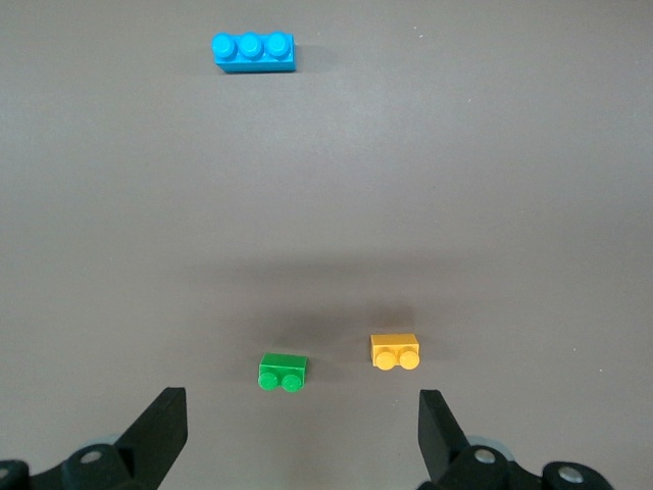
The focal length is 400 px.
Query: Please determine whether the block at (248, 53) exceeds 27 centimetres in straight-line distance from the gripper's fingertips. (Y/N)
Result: Y
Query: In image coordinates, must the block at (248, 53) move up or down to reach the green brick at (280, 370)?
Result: down
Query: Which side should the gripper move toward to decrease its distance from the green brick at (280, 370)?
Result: left
